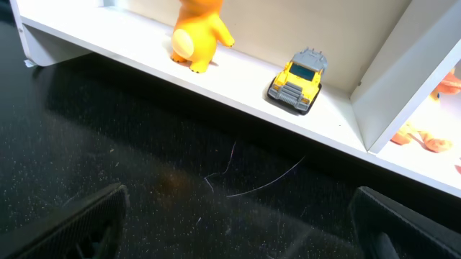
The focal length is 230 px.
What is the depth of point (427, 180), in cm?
28.1
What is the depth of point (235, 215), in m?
0.28
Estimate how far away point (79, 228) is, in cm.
7.0
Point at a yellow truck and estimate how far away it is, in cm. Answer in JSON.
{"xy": [295, 86], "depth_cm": 29.6}
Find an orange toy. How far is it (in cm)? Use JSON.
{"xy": [200, 29], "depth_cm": 30.8}
